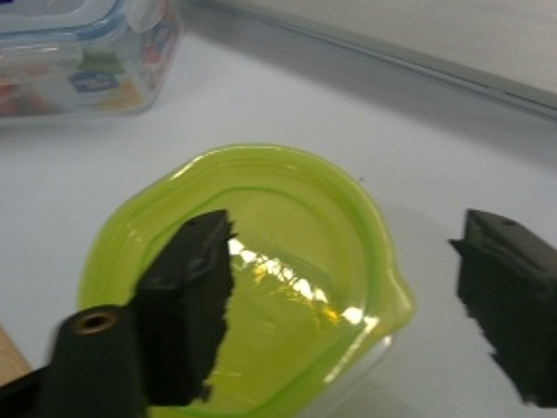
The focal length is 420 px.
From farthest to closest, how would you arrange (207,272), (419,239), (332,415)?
(419,239) > (332,415) > (207,272)

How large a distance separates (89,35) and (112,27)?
0.045 feet

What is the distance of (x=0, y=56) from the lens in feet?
0.863

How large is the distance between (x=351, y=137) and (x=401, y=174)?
0.041 metres

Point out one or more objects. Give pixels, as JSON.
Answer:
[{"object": "yellow-green lid", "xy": [249, 282]}]

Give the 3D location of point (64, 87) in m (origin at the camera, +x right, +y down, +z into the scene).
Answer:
(-0.138, -0.079, 0.283)

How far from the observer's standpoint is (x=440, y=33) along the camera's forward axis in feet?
0.877

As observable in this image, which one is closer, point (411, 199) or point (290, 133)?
point (411, 199)

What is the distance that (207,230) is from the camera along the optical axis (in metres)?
0.087

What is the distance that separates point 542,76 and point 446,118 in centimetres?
5.7

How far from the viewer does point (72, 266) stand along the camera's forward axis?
23.3 centimetres

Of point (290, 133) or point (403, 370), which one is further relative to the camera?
point (290, 133)

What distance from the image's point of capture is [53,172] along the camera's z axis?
0.281 m

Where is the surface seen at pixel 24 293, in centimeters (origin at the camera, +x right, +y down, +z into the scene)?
(-13.3, 4.5, 22.8)

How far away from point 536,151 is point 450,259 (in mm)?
84

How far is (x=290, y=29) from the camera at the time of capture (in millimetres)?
327

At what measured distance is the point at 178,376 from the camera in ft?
0.231

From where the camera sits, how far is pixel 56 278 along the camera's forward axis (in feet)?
0.755
